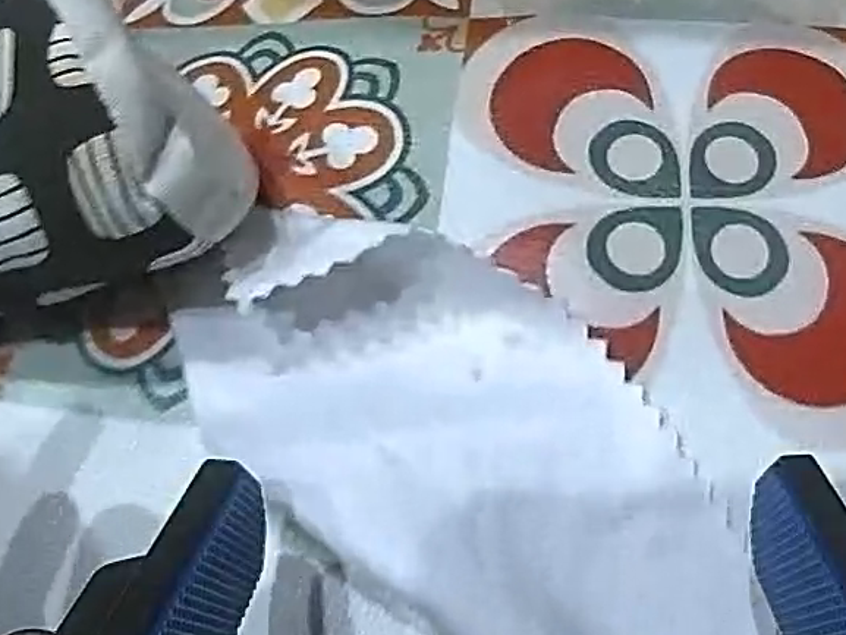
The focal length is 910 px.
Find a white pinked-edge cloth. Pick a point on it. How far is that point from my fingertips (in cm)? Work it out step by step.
Where the fingertips would meet: at (511, 480), depth ≈ 12.9 cm
White pinked-edge cloth: at (478, 426), depth ≈ 14.4 cm
Ahead = object depth - fingertip depth = 14.4 - 12.9 = 1.5 cm
Right of the fingertips ≈ -0.5 cm
Down from the fingertips ≈ -0.5 cm
Straight-line distance = sqrt(ahead^2 + right^2 + down^2) = sqrt(1.5^2 + (-0.5)^2 + (-0.5)^2) = 1.7 cm
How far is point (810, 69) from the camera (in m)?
0.183
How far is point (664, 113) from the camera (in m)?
0.179
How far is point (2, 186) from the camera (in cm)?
12.8
